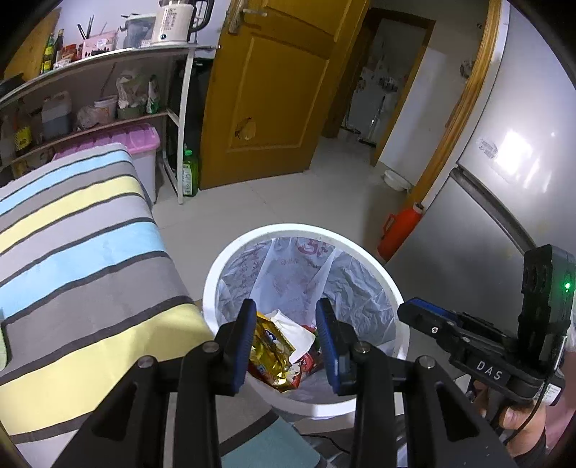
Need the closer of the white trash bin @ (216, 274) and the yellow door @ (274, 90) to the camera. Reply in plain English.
The white trash bin is closest.
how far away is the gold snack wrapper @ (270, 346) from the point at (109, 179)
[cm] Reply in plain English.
Straight line: 31.6 cm.
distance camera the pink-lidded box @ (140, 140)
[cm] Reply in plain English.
70.2 cm from the camera.
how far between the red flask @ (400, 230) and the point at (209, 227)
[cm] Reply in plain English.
85.8 cm
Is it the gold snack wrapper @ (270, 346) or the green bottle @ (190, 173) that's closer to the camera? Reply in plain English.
Looks like the gold snack wrapper.
